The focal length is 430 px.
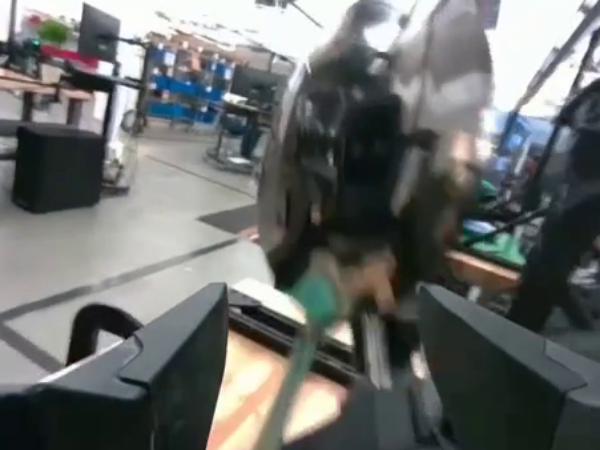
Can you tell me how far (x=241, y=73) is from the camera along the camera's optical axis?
5.54 meters

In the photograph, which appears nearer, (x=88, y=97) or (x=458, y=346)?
(x=458, y=346)

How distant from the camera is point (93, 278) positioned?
230.5 centimetres

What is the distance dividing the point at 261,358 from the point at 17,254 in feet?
7.55

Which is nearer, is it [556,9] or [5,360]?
[5,360]

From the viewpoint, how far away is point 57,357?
1.66m

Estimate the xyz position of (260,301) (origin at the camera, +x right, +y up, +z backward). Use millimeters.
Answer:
(-63, -121, -680)

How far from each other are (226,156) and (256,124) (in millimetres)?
567

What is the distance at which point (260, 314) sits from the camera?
2.095 feet

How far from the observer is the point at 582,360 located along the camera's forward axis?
0.07m

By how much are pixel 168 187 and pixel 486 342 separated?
4.47 meters

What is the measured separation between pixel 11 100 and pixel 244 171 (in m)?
2.78

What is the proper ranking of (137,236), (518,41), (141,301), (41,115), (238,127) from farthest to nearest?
(238,127) → (518,41) → (41,115) → (137,236) → (141,301)

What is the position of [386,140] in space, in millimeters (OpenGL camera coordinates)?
(33, 32, -166)

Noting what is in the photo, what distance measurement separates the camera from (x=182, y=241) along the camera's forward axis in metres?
3.12

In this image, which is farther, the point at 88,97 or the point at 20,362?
the point at 88,97

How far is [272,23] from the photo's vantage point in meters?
5.25

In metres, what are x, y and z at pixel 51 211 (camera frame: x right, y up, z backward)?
(-1.721, 0.096, -2.943)

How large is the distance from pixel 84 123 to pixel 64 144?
0.90m

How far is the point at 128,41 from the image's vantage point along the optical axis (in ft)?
12.87

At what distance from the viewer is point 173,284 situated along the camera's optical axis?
2479mm

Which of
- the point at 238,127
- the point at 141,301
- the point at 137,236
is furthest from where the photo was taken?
the point at 238,127

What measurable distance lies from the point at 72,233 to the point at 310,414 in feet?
8.89
